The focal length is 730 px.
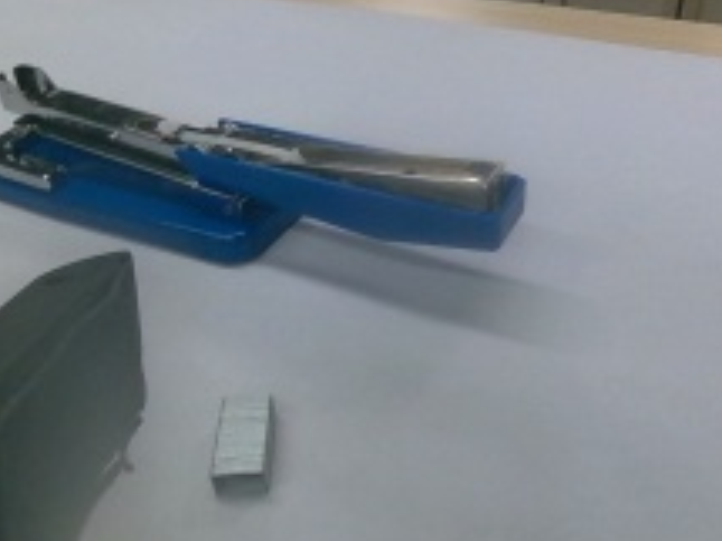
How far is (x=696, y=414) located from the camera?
18.1 centimetres

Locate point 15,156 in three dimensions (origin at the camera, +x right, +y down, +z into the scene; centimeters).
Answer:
(-13.2, -4.4, 27.9)

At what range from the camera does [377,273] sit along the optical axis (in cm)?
23.3

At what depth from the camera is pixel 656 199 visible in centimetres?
25.3

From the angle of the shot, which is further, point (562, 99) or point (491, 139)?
point (562, 99)

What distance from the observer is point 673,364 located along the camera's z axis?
0.638 feet

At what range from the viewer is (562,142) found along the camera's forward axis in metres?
0.287

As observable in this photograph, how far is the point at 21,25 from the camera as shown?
0.446 m

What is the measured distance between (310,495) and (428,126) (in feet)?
0.593

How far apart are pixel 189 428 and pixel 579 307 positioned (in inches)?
4.51

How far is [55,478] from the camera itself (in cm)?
7.3

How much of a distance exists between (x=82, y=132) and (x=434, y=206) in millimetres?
146

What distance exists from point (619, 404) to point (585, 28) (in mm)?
316

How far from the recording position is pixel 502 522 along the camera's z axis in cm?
16.4

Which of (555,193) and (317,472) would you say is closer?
(317,472)

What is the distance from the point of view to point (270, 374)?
204 mm

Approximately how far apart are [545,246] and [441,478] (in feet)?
0.314

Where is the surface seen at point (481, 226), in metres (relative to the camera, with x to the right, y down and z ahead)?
(0.033, -0.012, 0.196)

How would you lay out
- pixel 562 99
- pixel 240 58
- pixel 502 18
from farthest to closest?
1. pixel 502 18
2. pixel 240 58
3. pixel 562 99

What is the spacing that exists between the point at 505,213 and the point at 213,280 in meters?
0.098

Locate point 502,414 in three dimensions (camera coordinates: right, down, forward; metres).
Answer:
(0.036, 0.037, 0.186)

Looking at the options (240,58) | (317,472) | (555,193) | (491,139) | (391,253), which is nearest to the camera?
(317,472)

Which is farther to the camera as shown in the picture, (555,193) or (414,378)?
(555,193)
